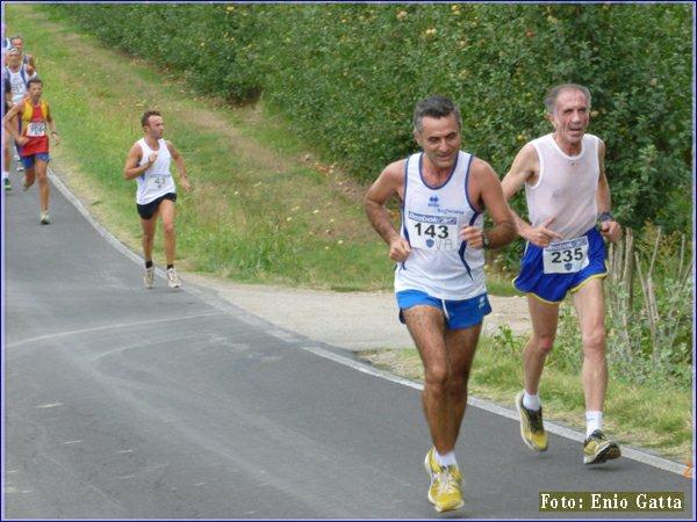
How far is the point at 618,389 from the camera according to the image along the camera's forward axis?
20812 millimetres

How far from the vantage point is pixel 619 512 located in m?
14.7

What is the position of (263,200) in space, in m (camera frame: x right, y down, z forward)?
(-1.46, -1.04, 54.19)

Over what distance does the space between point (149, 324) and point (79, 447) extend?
10812 millimetres

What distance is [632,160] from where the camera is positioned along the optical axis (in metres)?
35.8

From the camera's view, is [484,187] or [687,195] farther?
[687,195]

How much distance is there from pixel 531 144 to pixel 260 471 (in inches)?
93.7

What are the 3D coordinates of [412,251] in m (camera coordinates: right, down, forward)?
(0.32, -0.05, 15.95)

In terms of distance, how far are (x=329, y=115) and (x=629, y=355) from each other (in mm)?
31972

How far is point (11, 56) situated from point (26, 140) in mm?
7000

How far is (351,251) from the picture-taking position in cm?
4878

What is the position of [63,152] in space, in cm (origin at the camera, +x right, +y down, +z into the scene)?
(-526, -200, 5859)

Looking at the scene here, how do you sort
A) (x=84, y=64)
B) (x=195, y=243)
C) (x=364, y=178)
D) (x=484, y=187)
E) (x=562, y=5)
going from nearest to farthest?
(x=484, y=187) < (x=562, y=5) < (x=195, y=243) < (x=364, y=178) < (x=84, y=64)

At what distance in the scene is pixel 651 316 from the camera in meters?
24.0

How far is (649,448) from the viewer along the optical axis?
705 inches

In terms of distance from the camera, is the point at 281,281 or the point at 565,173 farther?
the point at 281,281

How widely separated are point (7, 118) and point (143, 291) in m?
9.54

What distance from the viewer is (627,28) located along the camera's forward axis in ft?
117

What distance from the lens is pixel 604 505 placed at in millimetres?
15023

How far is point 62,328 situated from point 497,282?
12.1 metres

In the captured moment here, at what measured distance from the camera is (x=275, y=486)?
16.5 m

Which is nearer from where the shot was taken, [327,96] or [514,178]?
[514,178]

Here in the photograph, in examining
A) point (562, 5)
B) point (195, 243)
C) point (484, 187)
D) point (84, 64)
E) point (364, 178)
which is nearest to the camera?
point (484, 187)
